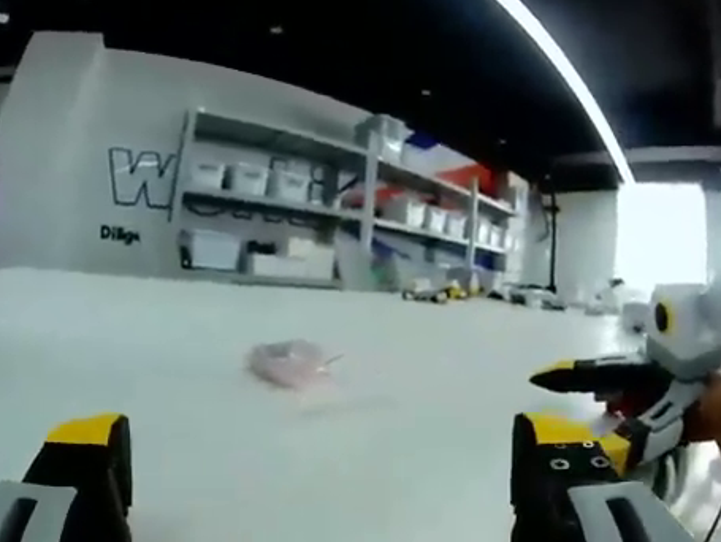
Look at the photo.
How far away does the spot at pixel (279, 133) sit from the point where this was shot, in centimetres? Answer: 259.6
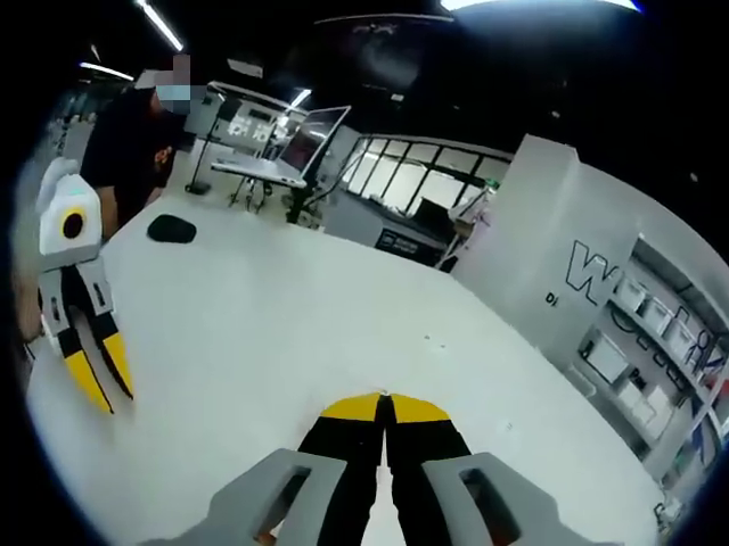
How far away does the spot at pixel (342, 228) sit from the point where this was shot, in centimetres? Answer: 255.7
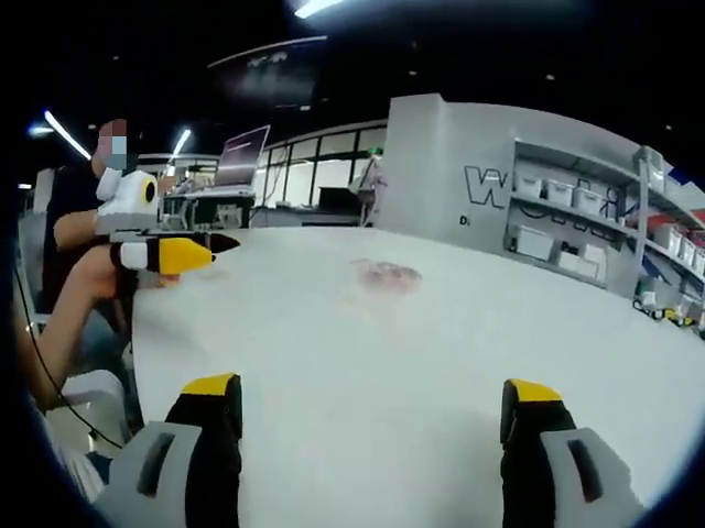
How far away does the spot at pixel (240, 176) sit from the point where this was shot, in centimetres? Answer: 69.7
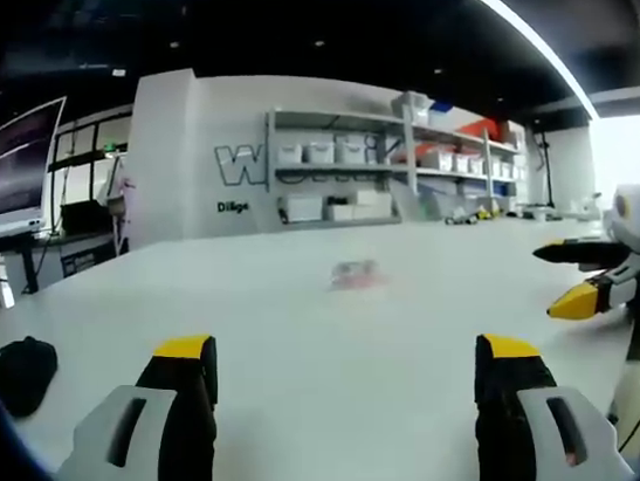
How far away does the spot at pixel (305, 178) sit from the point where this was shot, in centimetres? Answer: 283.6
